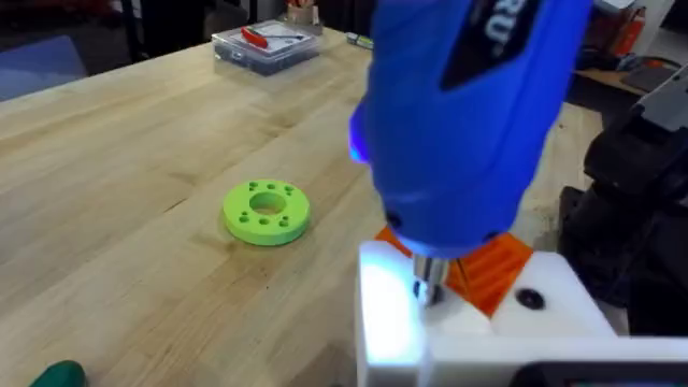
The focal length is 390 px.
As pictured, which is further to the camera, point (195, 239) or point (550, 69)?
point (195, 239)

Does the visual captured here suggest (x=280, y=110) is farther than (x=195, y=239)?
Yes

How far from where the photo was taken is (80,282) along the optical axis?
0.320 metres

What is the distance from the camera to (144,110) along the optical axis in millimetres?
551

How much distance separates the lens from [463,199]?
108mm

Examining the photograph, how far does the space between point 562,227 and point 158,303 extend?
43.7 centimetres

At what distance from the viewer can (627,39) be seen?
1624mm

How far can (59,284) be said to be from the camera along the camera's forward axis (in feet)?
1.034

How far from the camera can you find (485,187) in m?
0.106

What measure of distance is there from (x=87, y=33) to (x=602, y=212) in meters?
3.667

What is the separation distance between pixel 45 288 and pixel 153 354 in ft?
0.363

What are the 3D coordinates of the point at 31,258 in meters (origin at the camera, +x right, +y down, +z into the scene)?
(-0.261, 0.052, 0.330)

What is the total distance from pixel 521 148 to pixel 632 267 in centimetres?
37.7

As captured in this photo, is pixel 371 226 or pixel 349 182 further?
pixel 349 182

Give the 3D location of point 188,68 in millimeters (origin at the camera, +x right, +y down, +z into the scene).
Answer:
(-267, -227, 687)

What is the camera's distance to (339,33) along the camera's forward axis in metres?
0.997

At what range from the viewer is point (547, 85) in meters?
0.097
